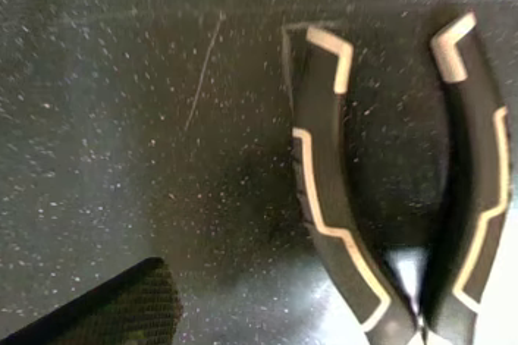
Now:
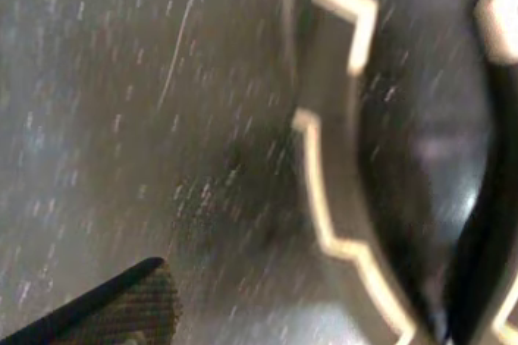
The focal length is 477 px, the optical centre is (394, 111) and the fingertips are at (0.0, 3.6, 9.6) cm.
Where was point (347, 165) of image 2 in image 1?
[332, 166]
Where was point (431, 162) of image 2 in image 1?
[400, 165]
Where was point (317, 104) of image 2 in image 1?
[309, 122]
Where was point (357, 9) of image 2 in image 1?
[338, 49]
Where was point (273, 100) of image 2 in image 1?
[275, 121]
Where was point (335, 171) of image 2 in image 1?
[324, 171]
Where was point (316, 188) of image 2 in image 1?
[309, 185]
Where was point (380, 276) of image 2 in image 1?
[361, 254]
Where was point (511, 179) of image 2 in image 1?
[463, 175]
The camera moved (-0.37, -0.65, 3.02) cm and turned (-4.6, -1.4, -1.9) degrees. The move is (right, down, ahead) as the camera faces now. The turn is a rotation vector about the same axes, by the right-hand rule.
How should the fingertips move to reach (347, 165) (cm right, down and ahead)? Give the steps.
Same point in image 1: (332, 166)
Lens distortion: small
Without the rotation = (332, 166) rotated by (4.6, 1.4, 1.9) degrees = (343, 126)
Parallax in y = 126 − 165 = -39 px
Pixels from centre = 126 − 111 = 15 px
Depth = (focal length × move down − pixels from centre × move ahead) / parallax = (477 × (-0.65) − 15 × 3.02) / (-39) = (-310.05 − 45.3) / (-39) = -355.35 / (-39) = 9.1 cm
Right of the camera = (x − centre x) × depth / focal length = (347 − 394) × 9.1 / 477 = -0.9 cm
Down from the camera = (y − centre y) × depth / focal length = (165 − 111) × 9.1 / 477 = 1.0 cm
From the fingertips = (right, down, depth) − fingertips = (-0.9, 1.0, 9.1) − (0.0, 3.6, 9.6) = (-0.9, -2.6, -0.5) cm
Would the fingertips close on that exact spot? no
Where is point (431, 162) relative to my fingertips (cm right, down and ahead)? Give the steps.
Same point in image 1: (400, 165)
Lens distortion: small
Without the rotation = (400, 165) rotated by (4.6, 1.4, 1.9) degrees = (410, 127)
Parallax in y = 127 − 162 = -35 px
Pixels from centre = 127 − 111 = 16 px
Depth = (focal length × move down − pixels from centre × move ahead) / parallax = (477 × (-0.65) − 16 × 3.02) / (-35) = (-310.05 − 48.32) / (-35) = -358.37 / (-35) = 10.2 cm
Right of the camera = (x − centre x) × depth / focal length = (431 − 394) × 10.2 / 477 = 0.8 cm
Down from the camera = (y − centre y) × depth / focal length = (162 − 111) × 10.2 / 477 = 1.1 cm
From the fingertips = (right, down, depth) − fingertips = (0.8, 1.1, 10.2) − (0.0, 3.6, 9.6) = (0.8, -2.5, 0.6) cm
Would the fingertips close on that exact spot? no
